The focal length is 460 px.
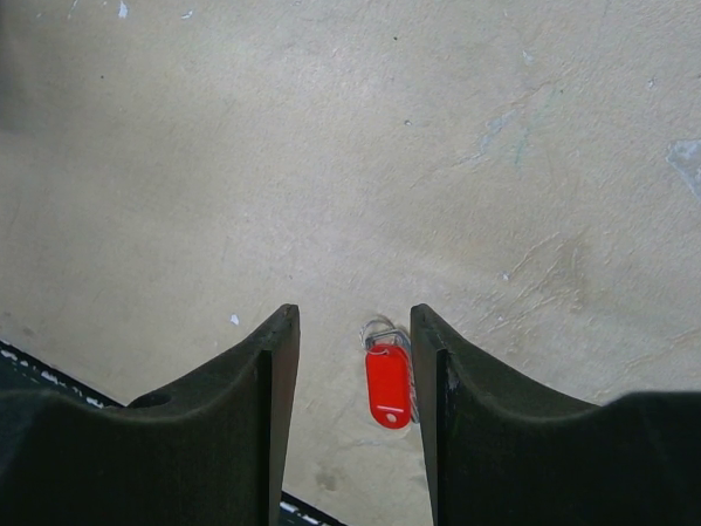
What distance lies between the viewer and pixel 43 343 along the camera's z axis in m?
0.308

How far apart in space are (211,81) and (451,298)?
0.506ft

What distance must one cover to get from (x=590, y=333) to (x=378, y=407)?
0.353 ft

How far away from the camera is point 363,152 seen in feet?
0.683

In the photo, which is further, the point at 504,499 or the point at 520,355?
the point at 520,355

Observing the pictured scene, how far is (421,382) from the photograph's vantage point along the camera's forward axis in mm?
121

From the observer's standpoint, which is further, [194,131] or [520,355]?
[194,131]

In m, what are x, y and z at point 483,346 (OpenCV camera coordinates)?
(0.063, 0.039, 0.215)

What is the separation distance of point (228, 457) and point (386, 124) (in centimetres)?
16.4

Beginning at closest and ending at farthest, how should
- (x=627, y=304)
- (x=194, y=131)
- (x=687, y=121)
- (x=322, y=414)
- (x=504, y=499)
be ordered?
(x=504, y=499)
(x=687, y=121)
(x=627, y=304)
(x=194, y=131)
(x=322, y=414)

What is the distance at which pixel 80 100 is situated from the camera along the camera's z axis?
24.7cm

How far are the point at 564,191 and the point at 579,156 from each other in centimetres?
1.5

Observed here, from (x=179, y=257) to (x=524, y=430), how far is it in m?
0.237

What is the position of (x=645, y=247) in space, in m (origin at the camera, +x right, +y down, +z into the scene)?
(0.120, -0.006, 0.183)

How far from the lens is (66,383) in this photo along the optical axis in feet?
1.016

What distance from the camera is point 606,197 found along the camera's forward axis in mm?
183

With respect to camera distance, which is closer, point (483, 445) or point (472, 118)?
point (483, 445)

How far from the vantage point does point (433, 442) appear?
0.102m

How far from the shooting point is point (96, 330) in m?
0.290

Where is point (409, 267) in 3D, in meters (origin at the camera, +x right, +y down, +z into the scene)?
(0.028, 0.002, 0.216)

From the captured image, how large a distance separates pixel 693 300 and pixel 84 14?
1.025ft

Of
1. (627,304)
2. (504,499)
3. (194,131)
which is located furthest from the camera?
(194,131)

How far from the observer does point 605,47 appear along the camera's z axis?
0.169 m
